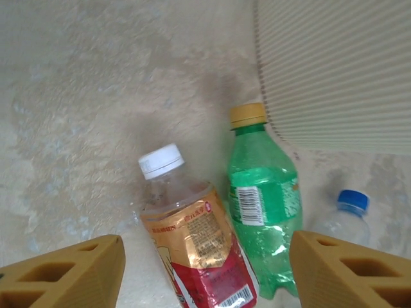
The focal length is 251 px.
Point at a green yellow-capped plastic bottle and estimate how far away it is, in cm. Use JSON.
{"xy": [262, 211], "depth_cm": 18.8}
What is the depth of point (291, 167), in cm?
20.0
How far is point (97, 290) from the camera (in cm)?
7.3
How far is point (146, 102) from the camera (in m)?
0.21
